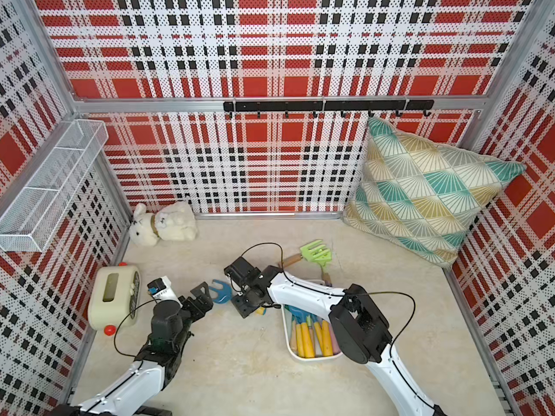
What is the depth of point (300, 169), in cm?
114.2
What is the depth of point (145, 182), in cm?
117.7
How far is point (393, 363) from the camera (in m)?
0.613
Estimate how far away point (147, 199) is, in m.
1.235
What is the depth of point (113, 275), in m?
0.938
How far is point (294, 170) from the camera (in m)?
1.144
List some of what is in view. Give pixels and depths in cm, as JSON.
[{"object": "white plush dog toy", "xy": [177, 221], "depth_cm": 106.7}, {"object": "cream toy radio", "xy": [113, 302], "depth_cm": 89.2}]
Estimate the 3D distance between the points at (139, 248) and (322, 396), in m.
0.770
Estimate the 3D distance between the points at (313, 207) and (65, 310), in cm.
92.0
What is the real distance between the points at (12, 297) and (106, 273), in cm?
25.1
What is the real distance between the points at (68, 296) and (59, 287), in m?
0.052
